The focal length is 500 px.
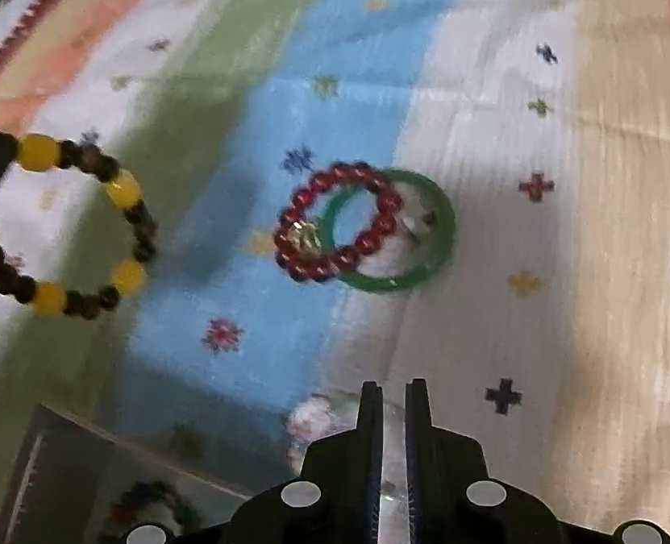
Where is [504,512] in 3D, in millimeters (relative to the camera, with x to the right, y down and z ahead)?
(26, 39, 70)

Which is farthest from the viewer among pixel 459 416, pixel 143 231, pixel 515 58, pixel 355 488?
pixel 515 58

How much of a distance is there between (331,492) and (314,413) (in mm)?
145

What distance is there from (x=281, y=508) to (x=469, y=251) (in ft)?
0.63

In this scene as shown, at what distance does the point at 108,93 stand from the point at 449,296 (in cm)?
33.4

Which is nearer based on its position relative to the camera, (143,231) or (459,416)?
(143,231)

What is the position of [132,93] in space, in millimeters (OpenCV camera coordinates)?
(-171, -146, 369)

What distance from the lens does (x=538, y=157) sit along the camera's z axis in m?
0.26

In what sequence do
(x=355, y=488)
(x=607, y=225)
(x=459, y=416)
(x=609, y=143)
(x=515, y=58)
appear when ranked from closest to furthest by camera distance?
(x=355, y=488) < (x=459, y=416) < (x=607, y=225) < (x=609, y=143) < (x=515, y=58)

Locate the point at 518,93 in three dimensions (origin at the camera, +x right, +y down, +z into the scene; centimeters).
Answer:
(11.3, -11.4, 28.4)

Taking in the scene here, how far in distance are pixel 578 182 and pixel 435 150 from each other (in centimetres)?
8.4

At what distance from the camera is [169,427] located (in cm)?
23.8

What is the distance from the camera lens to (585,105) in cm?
27.1

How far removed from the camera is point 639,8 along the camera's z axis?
0.31 m

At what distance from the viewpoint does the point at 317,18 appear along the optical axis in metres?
0.37

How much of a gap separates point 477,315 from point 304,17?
28.7cm

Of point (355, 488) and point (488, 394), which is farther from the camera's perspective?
point (488, 394)

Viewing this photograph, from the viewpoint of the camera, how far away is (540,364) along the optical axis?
211 mm

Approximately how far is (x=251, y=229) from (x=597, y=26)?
293mm

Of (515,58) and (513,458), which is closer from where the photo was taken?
(513,458)

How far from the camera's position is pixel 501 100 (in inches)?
11.22

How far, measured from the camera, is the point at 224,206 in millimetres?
294

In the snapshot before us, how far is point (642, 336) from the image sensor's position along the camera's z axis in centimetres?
20.5
